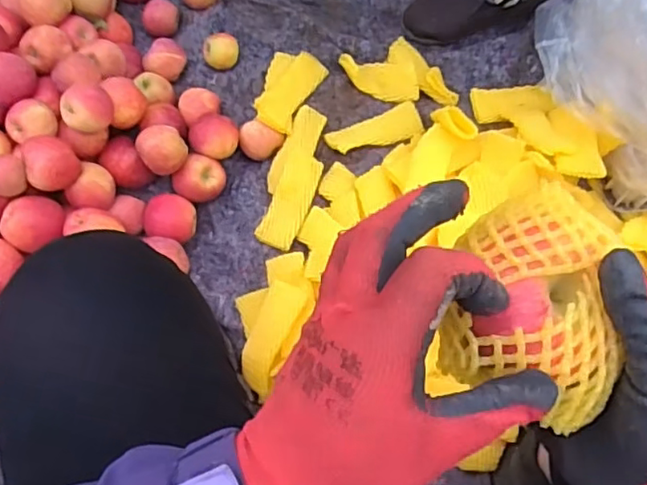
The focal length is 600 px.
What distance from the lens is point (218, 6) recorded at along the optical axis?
1138mm

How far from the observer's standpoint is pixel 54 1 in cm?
96.6

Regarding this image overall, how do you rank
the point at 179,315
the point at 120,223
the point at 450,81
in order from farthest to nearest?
the point at 450,81 > the point at 120,223 > the point at 179,315

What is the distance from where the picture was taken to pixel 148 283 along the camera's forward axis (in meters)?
0.485

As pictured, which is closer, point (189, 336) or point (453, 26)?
point (189, 336)

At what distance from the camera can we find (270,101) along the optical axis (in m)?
0.978

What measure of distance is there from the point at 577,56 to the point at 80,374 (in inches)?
31.64

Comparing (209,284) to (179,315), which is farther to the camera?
(209,284)

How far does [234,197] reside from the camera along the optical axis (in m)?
1.006

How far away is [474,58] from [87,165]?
0.685 m

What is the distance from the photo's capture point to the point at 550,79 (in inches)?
36.01

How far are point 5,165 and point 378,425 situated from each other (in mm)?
790

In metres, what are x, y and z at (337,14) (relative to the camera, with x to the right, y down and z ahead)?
(0.027, -0.430, 1.128)

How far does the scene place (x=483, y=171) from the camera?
35.23 inches

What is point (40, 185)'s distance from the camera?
868 millimetres

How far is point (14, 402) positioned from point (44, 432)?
0.098ft

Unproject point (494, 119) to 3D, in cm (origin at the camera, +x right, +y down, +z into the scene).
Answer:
(29.1, -21.0, 101.6)

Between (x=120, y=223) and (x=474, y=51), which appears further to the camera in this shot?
(x=474, y=51)

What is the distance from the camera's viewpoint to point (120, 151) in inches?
37.50

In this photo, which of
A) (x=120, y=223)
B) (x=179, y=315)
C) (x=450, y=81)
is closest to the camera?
(x=179, y=315)

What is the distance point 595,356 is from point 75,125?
2.581ft

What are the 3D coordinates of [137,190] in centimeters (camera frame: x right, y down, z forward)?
(-31.0, -8.7, 99.7)

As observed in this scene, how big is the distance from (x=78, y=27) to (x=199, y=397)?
755 mm
